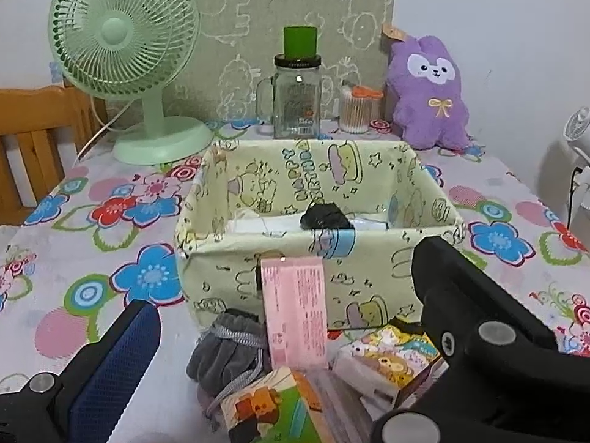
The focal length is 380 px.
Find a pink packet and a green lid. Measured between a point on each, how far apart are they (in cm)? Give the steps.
Pink packet: pixel (295, 299), depth ≈ 23.4 cm
Green lid: pixel (298, 37), depth ≈ 52.5 cm
Gap across the image ≈ 30.1 cm
Depth gap = 52.5 - 23.4 = 29.1 cm
Straight-line distance = √(gap across the image² + depth gap²) = √(30.1² + 29.1²) = 41.9 cm
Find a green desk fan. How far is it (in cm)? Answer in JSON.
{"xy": [125, 9], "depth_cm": 38.2}
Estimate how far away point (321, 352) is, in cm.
24.0
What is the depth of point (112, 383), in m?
0.077
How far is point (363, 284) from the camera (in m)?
0.254
